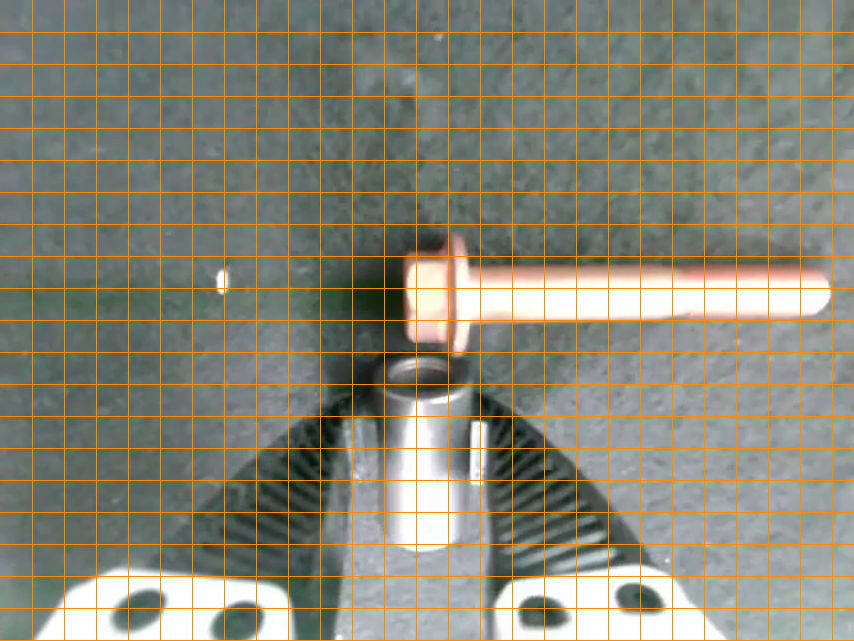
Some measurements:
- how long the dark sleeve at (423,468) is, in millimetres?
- 43 mm.
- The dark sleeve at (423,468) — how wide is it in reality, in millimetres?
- 19 mm.
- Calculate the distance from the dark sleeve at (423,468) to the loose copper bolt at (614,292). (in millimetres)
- 53 mm.
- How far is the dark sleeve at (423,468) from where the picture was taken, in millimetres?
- 121 mm.
